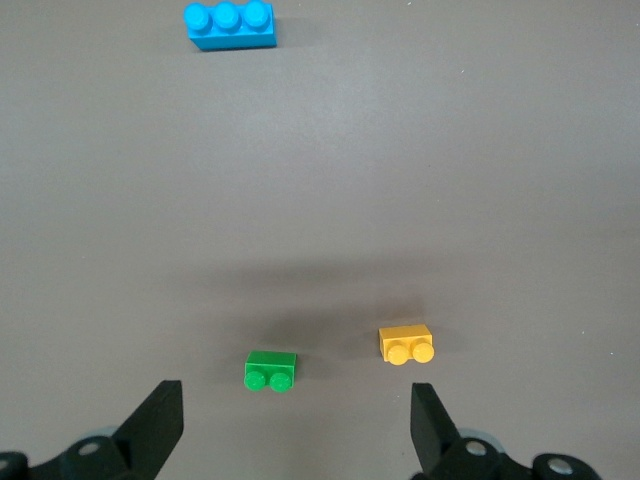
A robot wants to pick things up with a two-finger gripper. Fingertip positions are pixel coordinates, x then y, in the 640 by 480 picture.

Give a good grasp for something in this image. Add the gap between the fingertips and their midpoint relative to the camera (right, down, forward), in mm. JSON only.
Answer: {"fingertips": [[376, 358], [434, 326]], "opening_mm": 85, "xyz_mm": [107, 128, 503]}

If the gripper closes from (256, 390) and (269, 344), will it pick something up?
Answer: Yes

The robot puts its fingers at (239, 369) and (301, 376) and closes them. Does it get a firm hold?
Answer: Yes

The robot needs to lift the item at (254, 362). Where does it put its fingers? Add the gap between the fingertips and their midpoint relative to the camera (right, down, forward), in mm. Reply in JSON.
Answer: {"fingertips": [[253, 342], [284, 395]], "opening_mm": 85, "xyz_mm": [-70, 163, 504]}

